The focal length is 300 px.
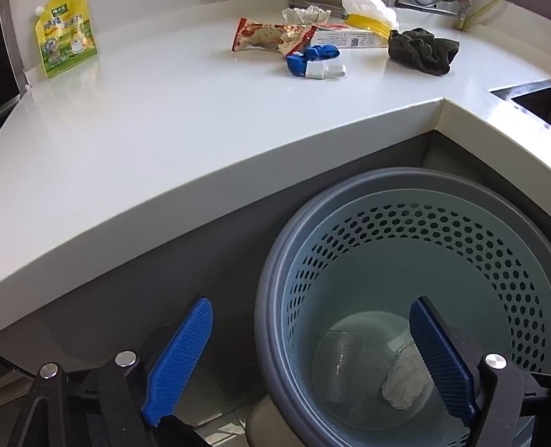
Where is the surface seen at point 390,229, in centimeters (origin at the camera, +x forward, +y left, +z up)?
(30.0, -12.2, -0.7)

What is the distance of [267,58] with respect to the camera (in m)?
0.306

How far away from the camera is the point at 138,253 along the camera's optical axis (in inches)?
6.82

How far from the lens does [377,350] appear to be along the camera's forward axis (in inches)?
14.94

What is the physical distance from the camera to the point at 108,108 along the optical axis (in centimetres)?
25.2

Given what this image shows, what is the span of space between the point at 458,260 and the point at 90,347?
0.380 m

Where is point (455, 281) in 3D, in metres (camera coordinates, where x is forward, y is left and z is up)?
(0.303, -0.213, -0.071)

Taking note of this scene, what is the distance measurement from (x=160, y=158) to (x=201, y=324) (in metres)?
0.120

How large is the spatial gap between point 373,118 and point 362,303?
27.6 centimetres

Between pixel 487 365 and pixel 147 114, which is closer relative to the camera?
pixel 487 365

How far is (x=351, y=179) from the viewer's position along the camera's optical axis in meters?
0.247

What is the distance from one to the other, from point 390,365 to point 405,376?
1.06 inches

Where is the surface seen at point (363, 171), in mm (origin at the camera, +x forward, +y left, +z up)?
(256, -79, 48)

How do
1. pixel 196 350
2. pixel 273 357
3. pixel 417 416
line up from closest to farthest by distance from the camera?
pixel 196 350, pixel 273 357, pixel 417 416

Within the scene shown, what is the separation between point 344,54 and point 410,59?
0.082 m

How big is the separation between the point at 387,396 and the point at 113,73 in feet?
1.939

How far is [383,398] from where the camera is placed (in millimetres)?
333

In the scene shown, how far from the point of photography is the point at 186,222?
18.0 cm

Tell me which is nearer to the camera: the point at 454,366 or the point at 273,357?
the point at 454,366

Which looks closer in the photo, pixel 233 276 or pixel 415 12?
pixel 233 276

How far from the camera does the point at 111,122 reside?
226 millimetres

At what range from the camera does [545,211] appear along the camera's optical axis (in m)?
0.177

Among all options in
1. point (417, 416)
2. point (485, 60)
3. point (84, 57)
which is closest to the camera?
point (417, 416)
